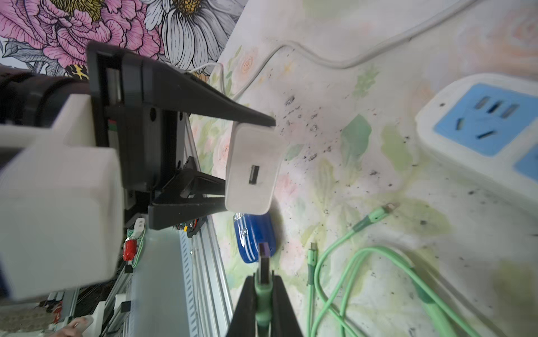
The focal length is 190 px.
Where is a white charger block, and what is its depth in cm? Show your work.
Location: (256, 152)
Endpoints: (247, 213), (261, 126)
Size in the image = sqrt((261 - 247)^2 + (213 - 126)^2) = 88 px
Real size ≈ 5.5 cm
Distance = focal length * real size / size in the image = 190 * 5.5 / 88 = 11.9 cm
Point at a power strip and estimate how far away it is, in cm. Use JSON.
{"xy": [477, 124], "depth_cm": 11.6}
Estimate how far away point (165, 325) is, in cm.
39.8
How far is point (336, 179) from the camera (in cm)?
20.4
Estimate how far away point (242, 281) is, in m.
0.273
